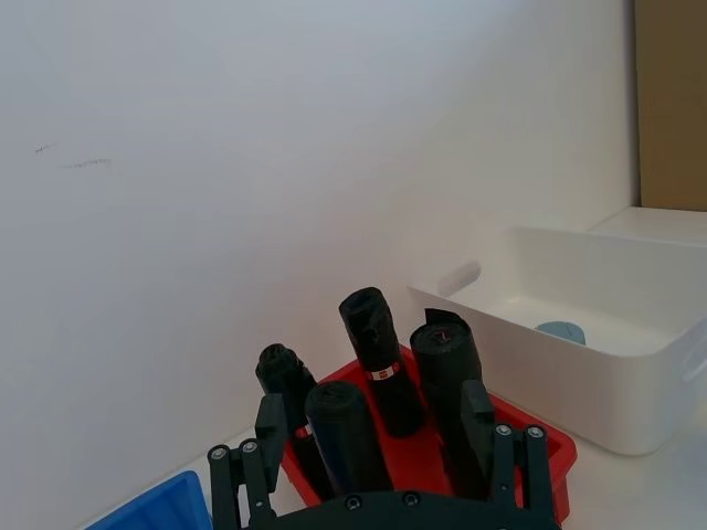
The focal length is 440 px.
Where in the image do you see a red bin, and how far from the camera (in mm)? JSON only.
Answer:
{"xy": [561, 455], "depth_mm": 305}

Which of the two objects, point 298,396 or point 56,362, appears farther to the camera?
point 56,362

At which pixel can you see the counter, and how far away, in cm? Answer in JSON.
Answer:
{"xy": [652, 486], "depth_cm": 33.4}

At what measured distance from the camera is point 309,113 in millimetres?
508

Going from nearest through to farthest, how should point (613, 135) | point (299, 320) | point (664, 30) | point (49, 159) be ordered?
point (49, 159), point (299, 320), point (664, 30), point (613, 135)

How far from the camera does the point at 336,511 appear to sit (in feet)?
0.45

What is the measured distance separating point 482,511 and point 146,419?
1.476ft

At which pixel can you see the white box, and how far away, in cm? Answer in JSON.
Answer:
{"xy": [618, 331], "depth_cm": 50.6}

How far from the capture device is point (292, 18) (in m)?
0.48

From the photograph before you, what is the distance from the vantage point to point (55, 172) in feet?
1.32

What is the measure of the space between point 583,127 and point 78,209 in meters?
0.75

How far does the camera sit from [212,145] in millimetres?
464

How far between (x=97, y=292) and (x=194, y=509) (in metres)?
0.23

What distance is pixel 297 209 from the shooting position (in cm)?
52.1

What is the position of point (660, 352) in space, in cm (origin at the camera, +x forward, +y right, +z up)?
(30.8, 21.7, -6.7)

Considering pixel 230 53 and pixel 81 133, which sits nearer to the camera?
pixel 81 133

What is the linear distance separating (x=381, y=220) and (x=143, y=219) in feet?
0.94

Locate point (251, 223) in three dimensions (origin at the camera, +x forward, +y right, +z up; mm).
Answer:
(498, -119, 41)

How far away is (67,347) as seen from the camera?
430mm

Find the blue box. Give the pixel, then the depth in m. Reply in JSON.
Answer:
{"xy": [165, 506], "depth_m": 0.384}

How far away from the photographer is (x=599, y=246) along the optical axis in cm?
50.0
